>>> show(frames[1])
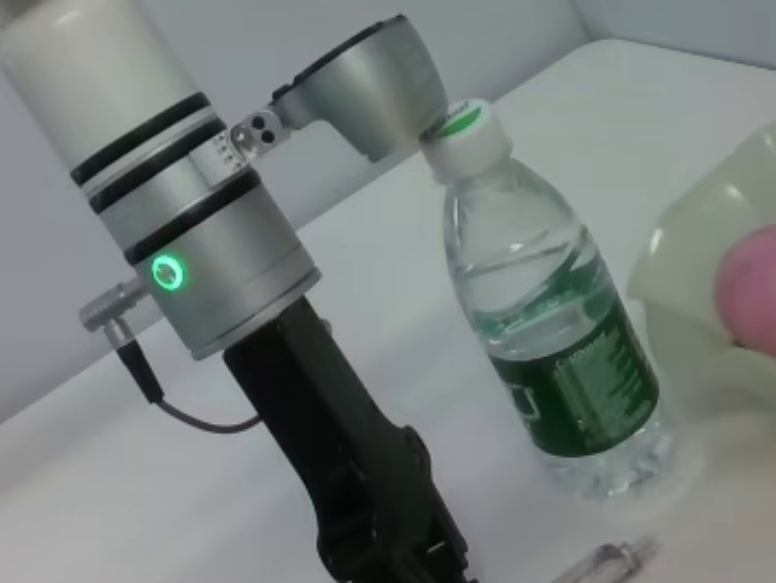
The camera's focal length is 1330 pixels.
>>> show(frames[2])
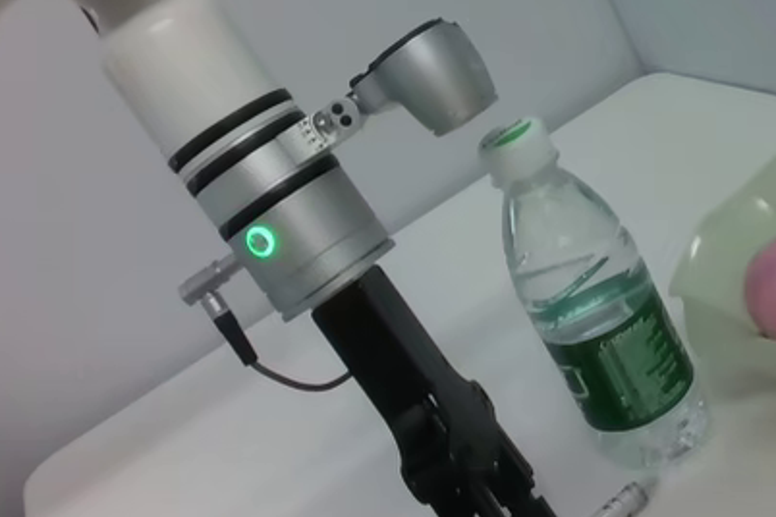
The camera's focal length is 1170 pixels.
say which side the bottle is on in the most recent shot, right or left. Right
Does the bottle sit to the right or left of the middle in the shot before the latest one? Right
